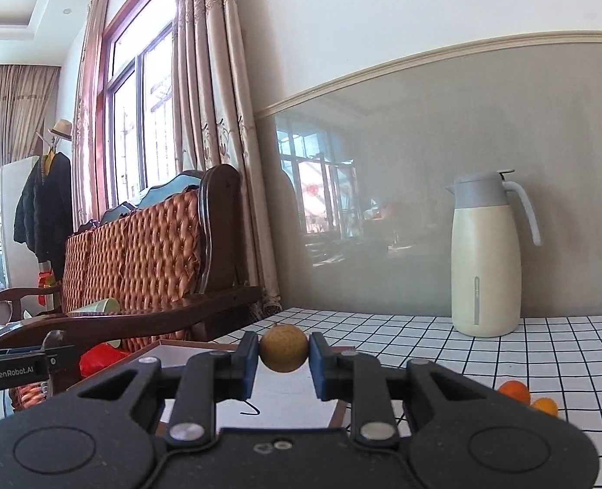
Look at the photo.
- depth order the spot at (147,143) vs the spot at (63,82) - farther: The spot at (63,82)
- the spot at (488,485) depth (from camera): 0.036 metres
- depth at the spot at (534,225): 0.422 metres
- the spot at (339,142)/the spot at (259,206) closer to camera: The spot at (339,142)
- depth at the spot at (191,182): 0.913 metres
